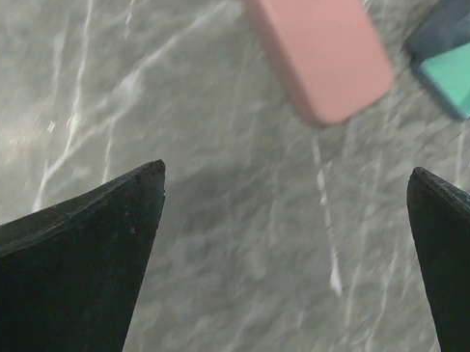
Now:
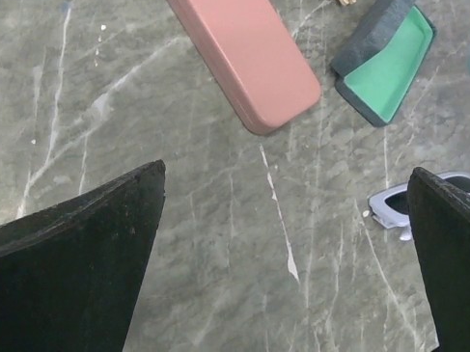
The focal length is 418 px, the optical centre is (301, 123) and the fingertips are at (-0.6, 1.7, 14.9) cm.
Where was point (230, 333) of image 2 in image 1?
[259, 349]
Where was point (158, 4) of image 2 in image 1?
out of view
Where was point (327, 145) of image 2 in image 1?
[392, 140]
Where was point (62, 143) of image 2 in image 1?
[84, 129]
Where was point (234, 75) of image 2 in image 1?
[288, 59]
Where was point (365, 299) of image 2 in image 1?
[413, 319]
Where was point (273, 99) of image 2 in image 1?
[332, 91]
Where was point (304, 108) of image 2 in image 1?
[369, 102]
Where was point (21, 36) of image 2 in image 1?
out of view
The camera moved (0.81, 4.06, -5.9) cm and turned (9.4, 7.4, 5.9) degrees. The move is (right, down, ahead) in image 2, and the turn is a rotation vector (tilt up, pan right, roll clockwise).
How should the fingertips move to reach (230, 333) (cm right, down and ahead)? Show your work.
Same point in image 1: (259, 349)
Lens distortion: small
With the camera's turn undone = (259, 349) rotated by (-9.4, -7.4, -5.9) degrees = (226, 460)
Disparity in y = 460 − 333 = 127 px
Pixels from centre = 460 − 123 = 337 px
Depth = (focal length × move down − pixels from centre × move ahead) / disparity = (418 × 4.06 − 337 × (-5.9)) / 127 = (1697.08 − (-1988.3)) / 127 = 3685.38 / 127 = 29.0 cm
Right of the camera ≈ -5.1 cm
Down from the camera ≈ 14.7 cm
From the fingertips = (right, down, depth) − fingertips = (-5.1, 14.7, 29.0) − (-0.6, 1.7, 14.9) = (-4.5, 13.0, 14.1) cm
Would closing now pinch that exact spot? no
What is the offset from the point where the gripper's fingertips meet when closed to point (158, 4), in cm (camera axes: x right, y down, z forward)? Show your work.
Same point in image 1: out of view, so can't triangulate
Depth by eye ≈ 33.0 cm
Right of the camera ≈ -11.4 cm
Down from the camera ≈ -9.5 cm
From the fingertips = (right, down, depth) − fingertips = (-11.4, -9.5, 33.0) − (-0.6, 1.7, 14.9) = (-10.8, -11.2, 18.1) cm
Would closing now pinch that exact spot? no
